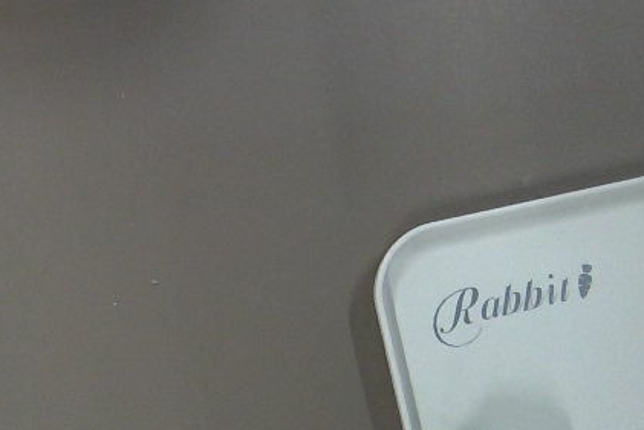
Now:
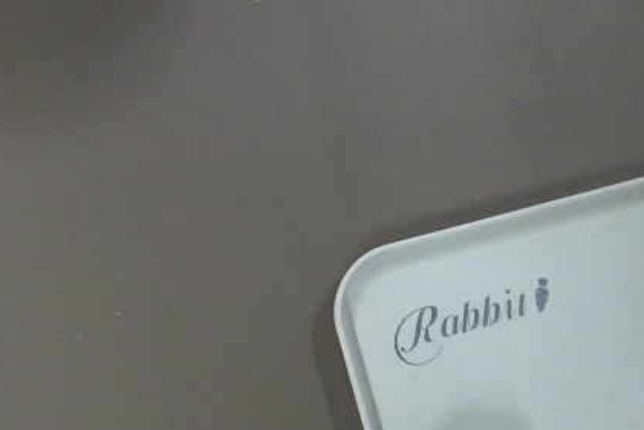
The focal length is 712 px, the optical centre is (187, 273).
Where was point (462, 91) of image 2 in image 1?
[515, 68]
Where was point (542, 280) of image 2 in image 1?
[586, 266]
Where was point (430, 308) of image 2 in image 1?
[471, 289]
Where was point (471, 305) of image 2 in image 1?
[513, 288]
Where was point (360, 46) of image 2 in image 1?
[412, 18]
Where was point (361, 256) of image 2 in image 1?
[406, 233]
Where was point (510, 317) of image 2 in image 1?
[551, 302]
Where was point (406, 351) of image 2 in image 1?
[445, 332]
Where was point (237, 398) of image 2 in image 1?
[272, 372]
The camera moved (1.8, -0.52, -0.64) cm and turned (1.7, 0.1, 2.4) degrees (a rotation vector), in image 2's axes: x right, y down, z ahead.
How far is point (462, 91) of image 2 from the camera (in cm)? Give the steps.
Match in image 1: (515, 68)
Lens distortion: small
With the camera's turn undone = (515, 68) rotated by (-1.7, -0.1, -2.4) degrees = (502, 77)
Disparity in x = 502 - 462 = 40 px
Pixels from centre = 502 - 187 = 315 px
Depth = (focal length · move right - pixels from centre · move ahead) / disparity = (712 · 1.8 - 315 · (-0.64)) / 40 = (1281.6 - (-201.6)) / 40 = 1483.2 / 40 = 37.1 cm
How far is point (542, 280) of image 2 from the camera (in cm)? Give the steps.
Match in image 1: (586, 266)
Lens distortion: small
With the camera's turn undone = (586, 266) rotated by (-1.7, -0.1, -2.4) degrees = (584, 270)
Disparity in x = 584 - 542 = 42 px
Pixels from centre = 584 - 187 = 397 px
Depth = (focal length · move right - pixels from centre · move ahead) / disparity = (712 · 1.8 - 397 · (-0.64)) / 42 = (1281.6 - (-254.08)) / 42 = 1535.68 / 42 = 36.6 cm
